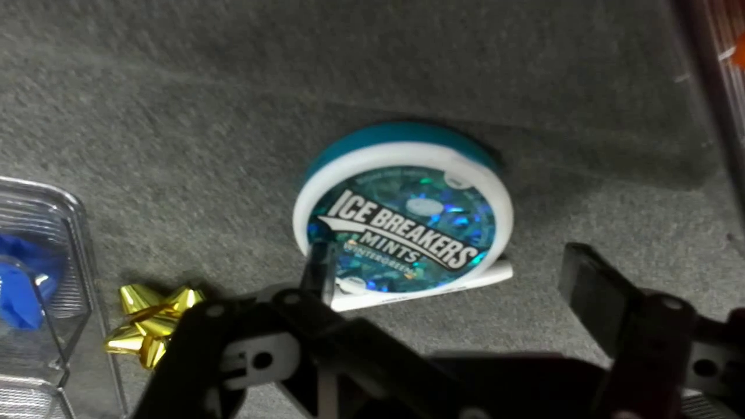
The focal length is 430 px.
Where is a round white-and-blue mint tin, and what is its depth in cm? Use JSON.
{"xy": [401, 197], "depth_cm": 14.5}
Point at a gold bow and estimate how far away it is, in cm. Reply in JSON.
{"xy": [157, 328], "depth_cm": 19.4}
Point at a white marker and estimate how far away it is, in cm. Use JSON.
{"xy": [419, 295], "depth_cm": 19.5}
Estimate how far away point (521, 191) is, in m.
0.17
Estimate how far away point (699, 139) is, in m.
0.15
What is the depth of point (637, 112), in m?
0.14
